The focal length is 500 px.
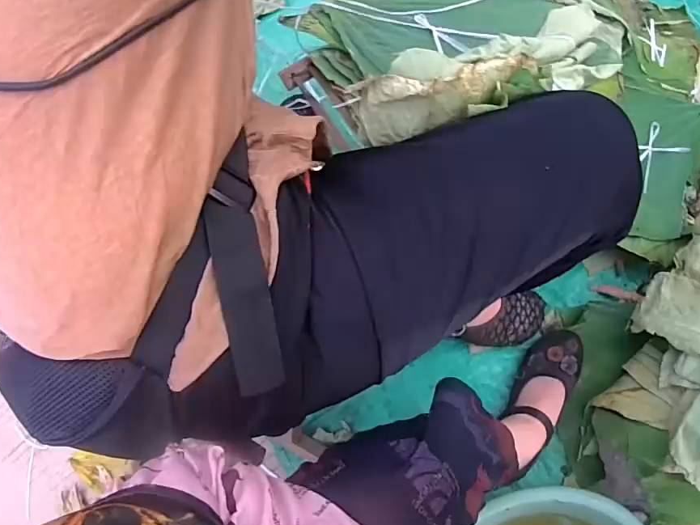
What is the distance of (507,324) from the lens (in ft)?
2.231

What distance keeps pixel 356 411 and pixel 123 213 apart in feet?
1.857

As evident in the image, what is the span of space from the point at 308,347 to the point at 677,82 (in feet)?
2.668

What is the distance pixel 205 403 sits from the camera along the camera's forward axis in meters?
0.309

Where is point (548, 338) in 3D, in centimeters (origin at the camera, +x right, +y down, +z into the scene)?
(28.7, 10.4, 67.0)

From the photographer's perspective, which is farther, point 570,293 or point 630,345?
point 570,293

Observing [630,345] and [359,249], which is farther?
[630,345]

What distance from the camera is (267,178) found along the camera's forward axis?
12.71 inches

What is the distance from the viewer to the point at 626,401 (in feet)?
1.747

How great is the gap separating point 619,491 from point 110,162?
635 mm

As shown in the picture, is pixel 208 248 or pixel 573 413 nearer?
pixel 208 248

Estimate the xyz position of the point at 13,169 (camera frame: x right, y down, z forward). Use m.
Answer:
(-0.180, -0.055, 0.222)

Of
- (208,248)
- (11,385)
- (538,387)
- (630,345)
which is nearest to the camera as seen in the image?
(208,248)

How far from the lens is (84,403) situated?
0.297m

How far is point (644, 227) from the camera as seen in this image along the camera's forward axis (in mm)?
630

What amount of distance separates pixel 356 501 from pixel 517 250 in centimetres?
20.1

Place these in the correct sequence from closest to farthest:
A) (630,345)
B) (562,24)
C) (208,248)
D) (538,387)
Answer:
(208,248)
(562,24)
(630,345)
(538,387)

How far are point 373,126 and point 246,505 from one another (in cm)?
30.5

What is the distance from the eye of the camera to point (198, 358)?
0.293 meters

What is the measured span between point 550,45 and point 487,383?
0.466 meters

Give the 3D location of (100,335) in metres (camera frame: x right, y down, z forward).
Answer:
(-0.149, 0.043, 0.269)

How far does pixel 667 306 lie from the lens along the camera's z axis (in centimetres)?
49.9

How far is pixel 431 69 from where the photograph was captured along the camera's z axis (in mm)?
356
